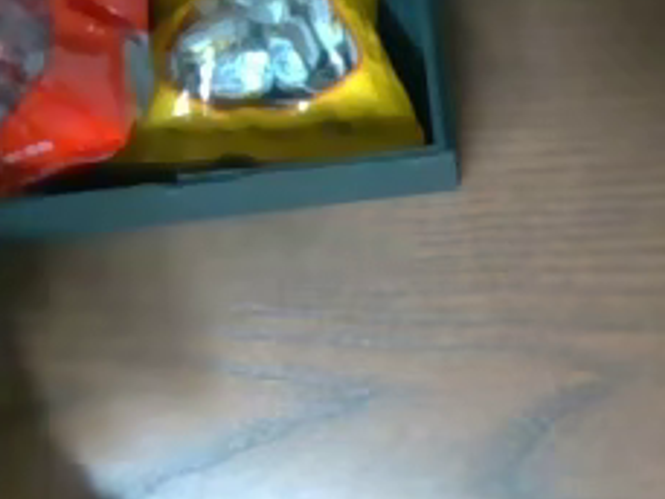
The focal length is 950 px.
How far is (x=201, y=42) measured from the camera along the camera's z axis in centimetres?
31.4

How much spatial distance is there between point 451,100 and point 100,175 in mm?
126

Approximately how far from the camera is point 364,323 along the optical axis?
34.2 cm

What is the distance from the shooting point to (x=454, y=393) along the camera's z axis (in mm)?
335

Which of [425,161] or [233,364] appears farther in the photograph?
[233,364]

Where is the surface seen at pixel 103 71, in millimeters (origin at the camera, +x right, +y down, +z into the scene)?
(-70, -56, 299)

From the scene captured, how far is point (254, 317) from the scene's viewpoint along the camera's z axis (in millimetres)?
348

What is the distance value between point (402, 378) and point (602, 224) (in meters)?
0.09

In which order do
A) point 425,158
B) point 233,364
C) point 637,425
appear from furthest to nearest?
1. point 233,364
2. point 637,425
3. point 425,158

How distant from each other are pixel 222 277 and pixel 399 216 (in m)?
0.07

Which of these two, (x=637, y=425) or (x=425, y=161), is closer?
(x=425, y=161)

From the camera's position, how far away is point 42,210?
300mm

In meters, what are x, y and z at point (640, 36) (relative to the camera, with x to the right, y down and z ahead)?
(0.112, -0.078, 0.334)

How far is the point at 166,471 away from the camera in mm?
349

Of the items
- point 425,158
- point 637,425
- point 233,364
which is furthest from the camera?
point 233,364

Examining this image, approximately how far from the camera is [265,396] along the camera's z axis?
0.34m

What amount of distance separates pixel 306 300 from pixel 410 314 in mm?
38

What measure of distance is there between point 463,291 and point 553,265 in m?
0.03

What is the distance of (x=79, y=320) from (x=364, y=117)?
134 millimetres

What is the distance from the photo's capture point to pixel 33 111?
0.981ft

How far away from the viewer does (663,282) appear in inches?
12.86

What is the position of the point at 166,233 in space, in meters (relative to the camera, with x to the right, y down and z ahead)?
(-0.060, -0.006, 0.355)
